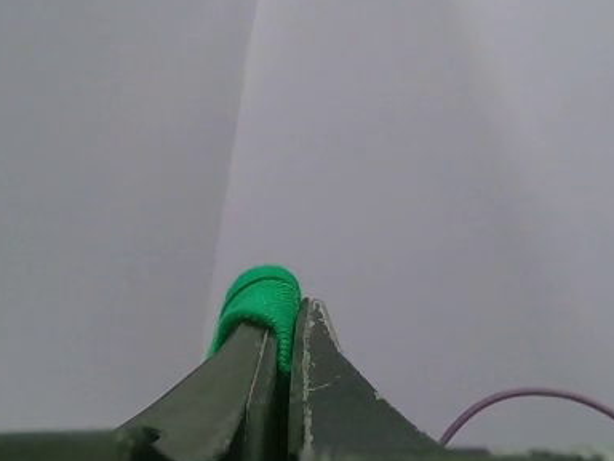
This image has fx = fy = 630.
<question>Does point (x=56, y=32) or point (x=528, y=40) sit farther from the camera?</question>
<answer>point (x=528, y=40)</answer>
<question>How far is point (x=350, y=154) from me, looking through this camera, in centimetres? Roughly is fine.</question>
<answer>74 centimeters</answer>
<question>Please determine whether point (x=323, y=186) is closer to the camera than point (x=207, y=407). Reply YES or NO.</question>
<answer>NO</answer>
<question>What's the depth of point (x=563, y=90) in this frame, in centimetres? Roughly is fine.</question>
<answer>63 centimeters</answer>
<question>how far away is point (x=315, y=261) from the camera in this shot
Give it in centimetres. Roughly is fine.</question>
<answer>76 centimeters</answer>
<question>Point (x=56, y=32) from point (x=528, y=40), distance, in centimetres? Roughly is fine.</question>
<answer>47 centimeters</answer>
